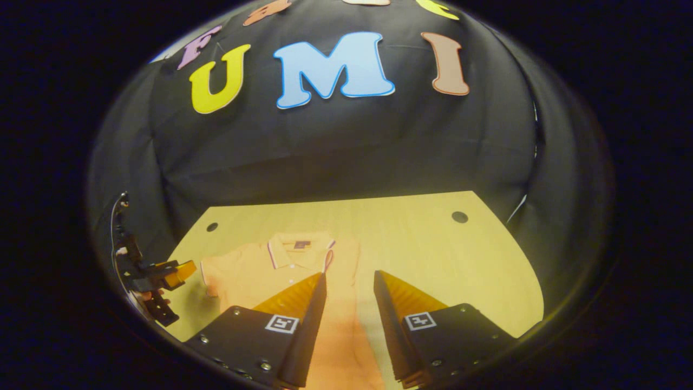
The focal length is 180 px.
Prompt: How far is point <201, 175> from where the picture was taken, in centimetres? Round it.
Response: 56

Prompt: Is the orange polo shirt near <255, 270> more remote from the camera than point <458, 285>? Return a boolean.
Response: true

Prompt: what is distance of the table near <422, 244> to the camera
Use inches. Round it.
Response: 15

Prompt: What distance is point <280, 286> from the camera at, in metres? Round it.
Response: 0.31

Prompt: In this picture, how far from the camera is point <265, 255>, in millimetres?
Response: 389

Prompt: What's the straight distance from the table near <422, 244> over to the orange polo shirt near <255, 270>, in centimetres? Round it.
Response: 42

